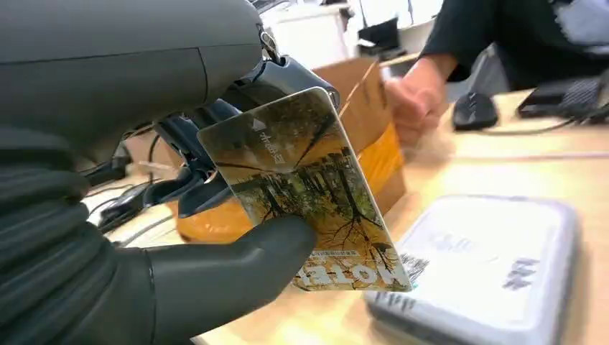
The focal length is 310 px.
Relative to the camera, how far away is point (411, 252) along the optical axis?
186mm

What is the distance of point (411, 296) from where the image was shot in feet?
0.511

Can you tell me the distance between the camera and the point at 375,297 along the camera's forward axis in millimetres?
167

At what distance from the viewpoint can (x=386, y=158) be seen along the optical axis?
29.8 centimetres
